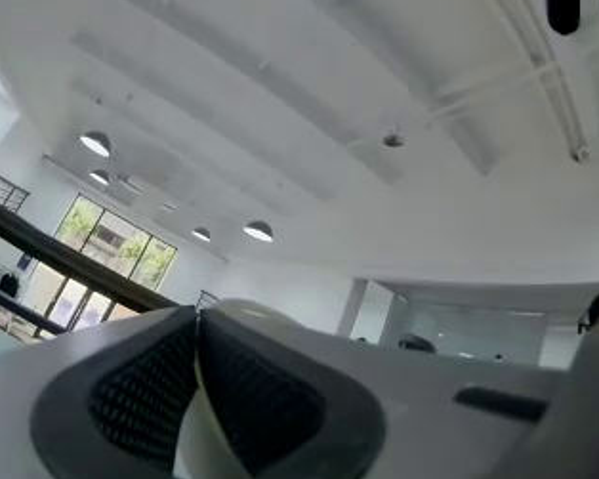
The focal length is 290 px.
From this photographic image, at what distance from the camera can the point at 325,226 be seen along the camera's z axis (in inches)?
230.40

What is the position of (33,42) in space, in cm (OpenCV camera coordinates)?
(-349.0, -262.2, 220.3)

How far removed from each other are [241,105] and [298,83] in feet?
3.342

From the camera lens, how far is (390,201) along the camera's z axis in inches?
192.51

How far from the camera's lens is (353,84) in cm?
317.9

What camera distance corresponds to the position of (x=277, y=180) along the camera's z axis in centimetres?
538.3

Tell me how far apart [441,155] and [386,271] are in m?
1.797

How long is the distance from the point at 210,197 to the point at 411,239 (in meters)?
4.297

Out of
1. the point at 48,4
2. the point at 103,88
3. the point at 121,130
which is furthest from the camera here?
the point at 121,130

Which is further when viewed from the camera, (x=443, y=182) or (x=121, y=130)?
(x=121, y=130)

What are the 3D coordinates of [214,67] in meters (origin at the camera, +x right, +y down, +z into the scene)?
(-1.008, -2.258, 3.276)

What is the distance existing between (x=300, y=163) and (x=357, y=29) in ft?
8.914

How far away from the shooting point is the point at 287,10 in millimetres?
2360

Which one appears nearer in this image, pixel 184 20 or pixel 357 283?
pixel 184 20

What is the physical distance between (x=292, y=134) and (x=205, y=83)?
1.533 meters

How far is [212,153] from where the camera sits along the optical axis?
5095 mm

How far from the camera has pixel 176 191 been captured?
657.8cm

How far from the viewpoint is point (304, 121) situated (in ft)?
12.836

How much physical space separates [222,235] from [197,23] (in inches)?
231.19

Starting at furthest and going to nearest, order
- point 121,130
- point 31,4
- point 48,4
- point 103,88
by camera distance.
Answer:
point 121,130
point 103,88
point 48,4
point 31,4

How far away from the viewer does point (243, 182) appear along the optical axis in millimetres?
5759

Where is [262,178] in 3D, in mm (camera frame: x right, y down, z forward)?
(-673, -1146, 5467)

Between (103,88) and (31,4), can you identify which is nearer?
(31,4)
